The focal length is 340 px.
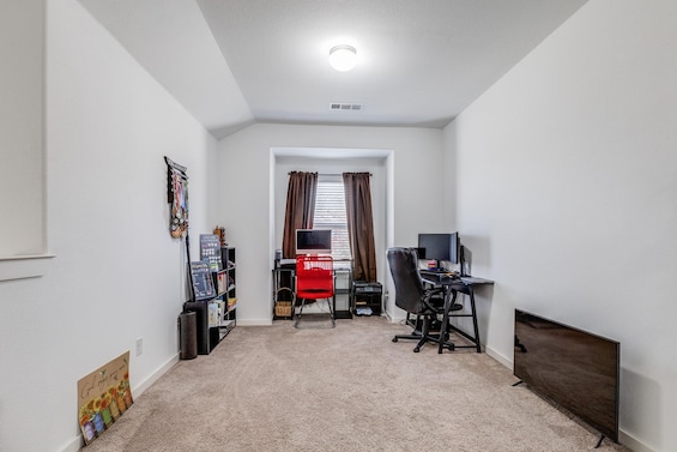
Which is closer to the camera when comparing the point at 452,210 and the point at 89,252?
the point at 89,252

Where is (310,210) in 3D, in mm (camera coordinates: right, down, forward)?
(-431, -240, 5268)

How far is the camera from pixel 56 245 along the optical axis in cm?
172

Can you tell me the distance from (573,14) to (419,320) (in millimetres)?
3357

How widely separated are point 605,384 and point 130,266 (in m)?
3.07

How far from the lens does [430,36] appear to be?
8.58ft

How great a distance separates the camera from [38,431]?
1567 millimetres

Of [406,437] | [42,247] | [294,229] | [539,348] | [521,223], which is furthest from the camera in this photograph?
[294,229]

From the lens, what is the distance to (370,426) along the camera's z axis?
2052 mm

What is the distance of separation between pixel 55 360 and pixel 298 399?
4.83 feet

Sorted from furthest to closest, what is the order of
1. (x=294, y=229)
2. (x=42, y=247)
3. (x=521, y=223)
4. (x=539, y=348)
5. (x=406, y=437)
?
(x=294, y=229)
(x=521, y=223)
(x=539, y=348)
(x=406, y=437)
(x=42, y=247)

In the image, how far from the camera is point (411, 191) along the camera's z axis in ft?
15.6

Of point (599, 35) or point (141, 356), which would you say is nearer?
point (599, 35)

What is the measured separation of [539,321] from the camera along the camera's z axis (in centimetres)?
236

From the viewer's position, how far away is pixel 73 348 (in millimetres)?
1800

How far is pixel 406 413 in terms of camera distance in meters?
2.21

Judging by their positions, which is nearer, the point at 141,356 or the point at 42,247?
the point at 42,247

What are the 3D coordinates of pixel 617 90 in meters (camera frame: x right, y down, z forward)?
(1.63, -0.79, 1.98)

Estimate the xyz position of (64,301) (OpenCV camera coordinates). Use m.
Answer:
(-1.44, 0.40, 1.76)

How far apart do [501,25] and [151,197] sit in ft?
9.75

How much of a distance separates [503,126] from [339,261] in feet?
10.1

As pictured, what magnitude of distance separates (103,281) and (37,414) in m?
0.76

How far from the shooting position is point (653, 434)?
172 cm
